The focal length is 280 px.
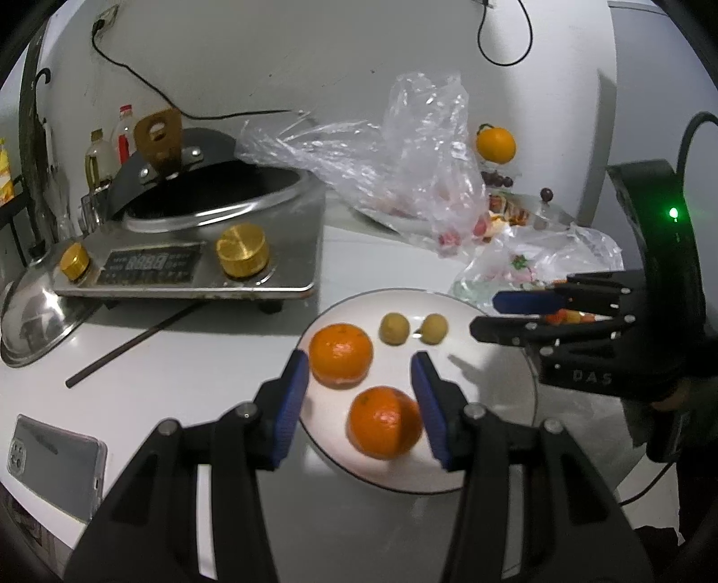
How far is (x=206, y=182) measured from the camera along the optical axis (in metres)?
0.291

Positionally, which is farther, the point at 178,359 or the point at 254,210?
the point at 254,210

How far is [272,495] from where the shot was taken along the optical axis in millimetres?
127

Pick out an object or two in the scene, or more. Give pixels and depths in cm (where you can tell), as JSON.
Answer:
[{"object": "white plate", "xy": [493, 381], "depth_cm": 19.2}, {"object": "wok", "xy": [217, 193], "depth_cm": 27.4}, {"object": "dark stick", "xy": [129, 344], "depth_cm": 20.3}, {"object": "clear crumpled bag", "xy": [404, 180]}, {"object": "yellow fruits", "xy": [393, 329], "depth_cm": 21.8}, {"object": "phone", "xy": [53, 467]}]

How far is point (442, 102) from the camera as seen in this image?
0.310 m

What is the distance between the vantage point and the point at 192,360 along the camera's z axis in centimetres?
20.5

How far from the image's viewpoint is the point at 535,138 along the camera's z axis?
602mm

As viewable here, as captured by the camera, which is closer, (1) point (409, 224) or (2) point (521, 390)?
(2) point (521, 390)

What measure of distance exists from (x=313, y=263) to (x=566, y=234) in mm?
345

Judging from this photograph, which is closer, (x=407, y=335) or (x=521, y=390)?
(x=521, y=390)

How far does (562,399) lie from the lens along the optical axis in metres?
0.179

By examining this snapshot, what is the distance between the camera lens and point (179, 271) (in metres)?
0.195

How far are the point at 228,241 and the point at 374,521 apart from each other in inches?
8.27

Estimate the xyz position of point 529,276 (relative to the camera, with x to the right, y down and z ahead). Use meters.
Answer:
(0.226, -0.017, 0.311)

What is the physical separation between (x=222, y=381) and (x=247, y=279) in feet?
0.282

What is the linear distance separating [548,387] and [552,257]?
0.208m

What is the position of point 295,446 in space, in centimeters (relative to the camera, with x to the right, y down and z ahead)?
(-4.1, 10.4, 15.7)

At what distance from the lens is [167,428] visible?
0.062 metres
